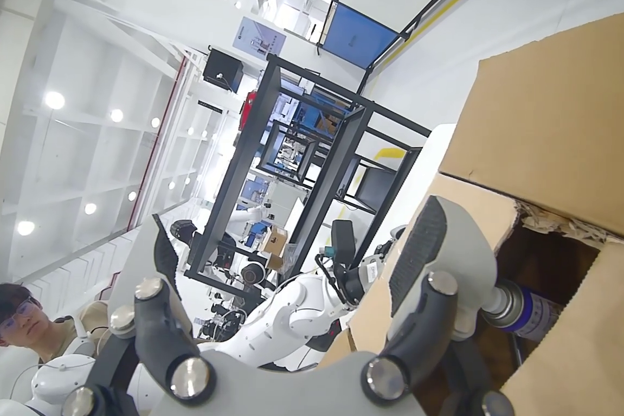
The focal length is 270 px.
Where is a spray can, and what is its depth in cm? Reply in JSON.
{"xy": [516, 310], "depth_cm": 20.9}
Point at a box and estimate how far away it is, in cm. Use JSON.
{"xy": [550, 157], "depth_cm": 16.4}
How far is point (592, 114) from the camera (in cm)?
14.2
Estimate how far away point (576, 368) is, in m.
0.11
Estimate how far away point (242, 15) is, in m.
2.84
